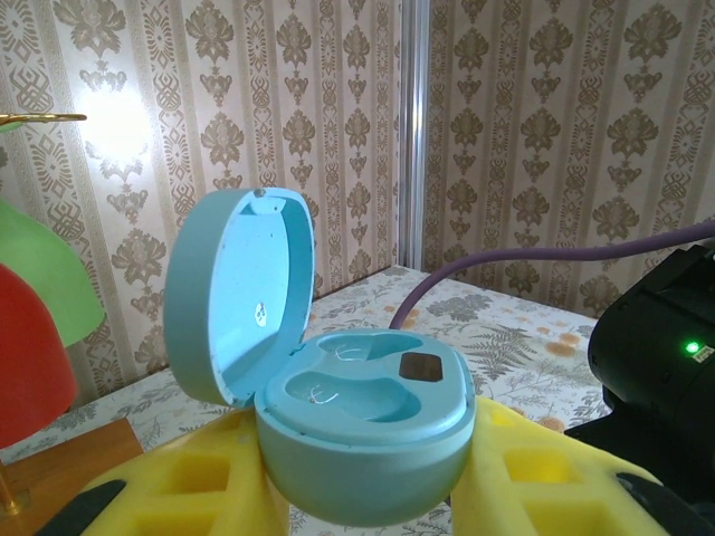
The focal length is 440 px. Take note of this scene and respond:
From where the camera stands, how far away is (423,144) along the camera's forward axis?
904mm

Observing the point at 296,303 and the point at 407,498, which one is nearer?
the point at 407,498

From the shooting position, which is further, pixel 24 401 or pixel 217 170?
pixel 217 170

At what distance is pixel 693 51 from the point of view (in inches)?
23.23

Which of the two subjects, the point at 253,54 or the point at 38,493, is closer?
the point at 38,493

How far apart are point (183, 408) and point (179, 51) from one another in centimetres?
43.9

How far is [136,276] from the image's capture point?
1.834ft

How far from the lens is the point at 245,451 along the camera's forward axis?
0.227 ft

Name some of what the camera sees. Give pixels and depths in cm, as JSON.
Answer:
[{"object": "light blue charging case", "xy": [368, 429], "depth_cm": 6.4}]

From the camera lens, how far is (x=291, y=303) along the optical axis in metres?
0.114

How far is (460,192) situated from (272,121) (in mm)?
409

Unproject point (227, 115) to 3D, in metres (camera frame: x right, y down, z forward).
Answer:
(-0.187, -0.214, 0.606)

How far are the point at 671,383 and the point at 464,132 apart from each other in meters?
0.751

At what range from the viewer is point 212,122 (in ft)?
1.946

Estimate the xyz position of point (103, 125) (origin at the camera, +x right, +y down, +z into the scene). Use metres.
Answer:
(-0.296, -0.164, 0.494)

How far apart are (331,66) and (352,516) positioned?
76.3 centimetres

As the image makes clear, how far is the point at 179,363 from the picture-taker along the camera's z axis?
6.6 cm

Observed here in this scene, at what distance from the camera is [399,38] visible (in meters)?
0.837
